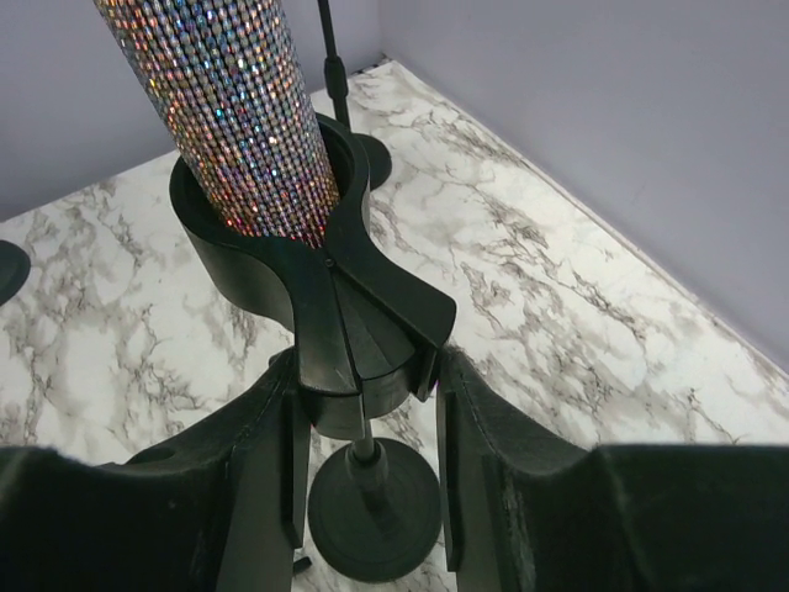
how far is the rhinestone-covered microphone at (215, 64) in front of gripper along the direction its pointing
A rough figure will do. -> 2 cm or so.
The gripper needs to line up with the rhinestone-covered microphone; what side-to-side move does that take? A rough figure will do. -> Probably 3 cm left.
